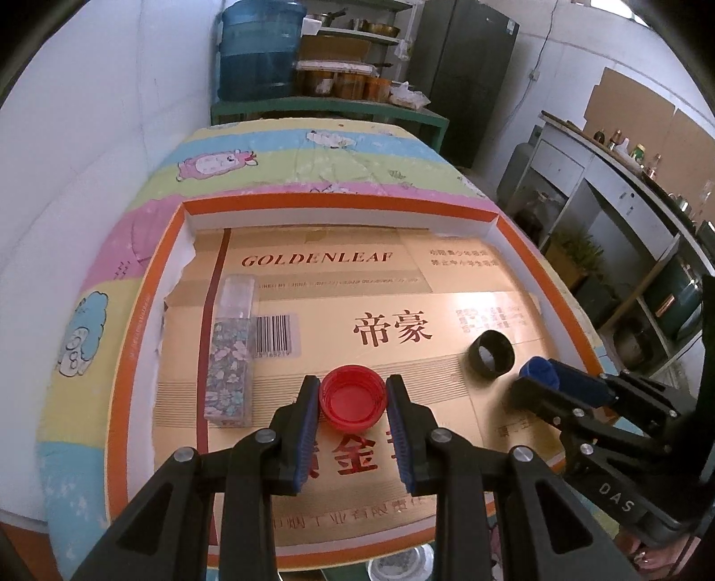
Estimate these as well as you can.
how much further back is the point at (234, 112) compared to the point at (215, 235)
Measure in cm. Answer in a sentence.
Depth difference is 41.4 centimetres.

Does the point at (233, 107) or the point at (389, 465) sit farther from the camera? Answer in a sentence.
That's the point at (233, 107).

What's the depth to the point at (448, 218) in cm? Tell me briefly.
About 24.2 centimetres from the camera.

